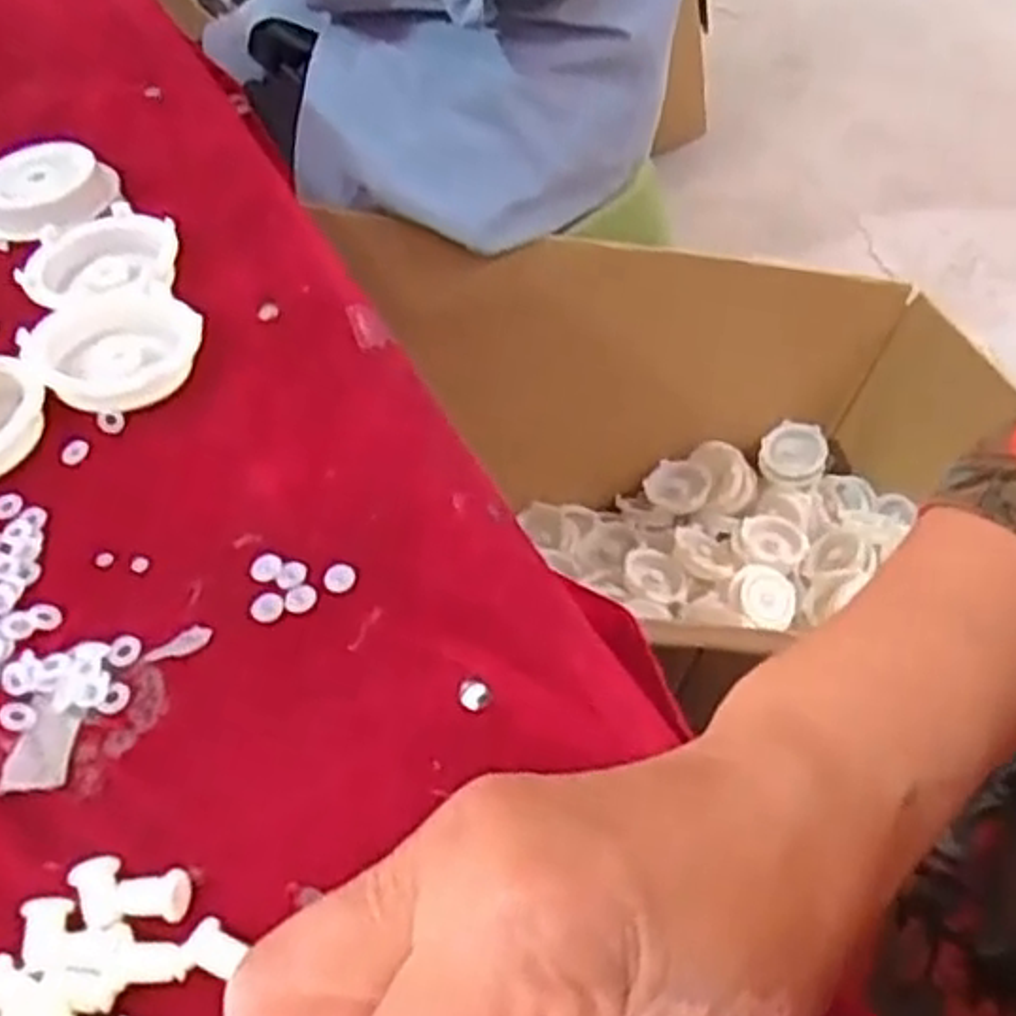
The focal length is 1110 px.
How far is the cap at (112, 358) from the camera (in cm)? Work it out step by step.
Edge pixels: (20, 350), (200, 350)
Physical size ≈ 6.8 cm
Size in the image = 200 − 20 = 180 px
Distance = focal length × physical size ÷ size in the image = 1110 × 6.8 ÷ 180 = 41.9 cm
